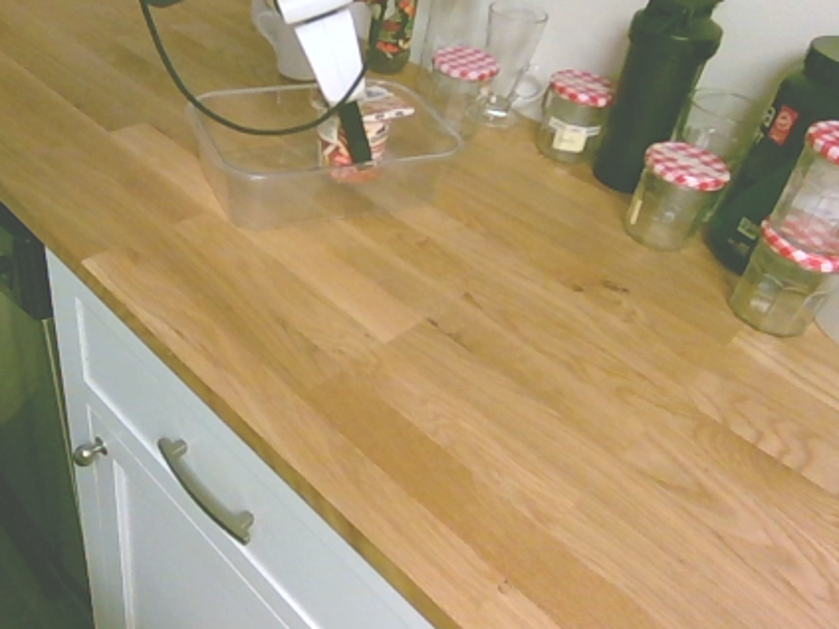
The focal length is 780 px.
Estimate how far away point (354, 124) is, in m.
0.761
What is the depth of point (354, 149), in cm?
78.3
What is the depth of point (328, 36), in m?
0.666
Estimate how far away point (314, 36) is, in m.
0.666
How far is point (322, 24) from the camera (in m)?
0.666
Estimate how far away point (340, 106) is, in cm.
74.4
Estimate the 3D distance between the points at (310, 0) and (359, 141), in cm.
16.5
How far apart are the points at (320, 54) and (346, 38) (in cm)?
2.5
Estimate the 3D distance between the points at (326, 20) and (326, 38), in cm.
1.5
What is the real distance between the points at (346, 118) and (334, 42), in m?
0.101
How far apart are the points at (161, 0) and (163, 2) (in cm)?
0.5
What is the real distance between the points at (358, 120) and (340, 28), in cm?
11.4
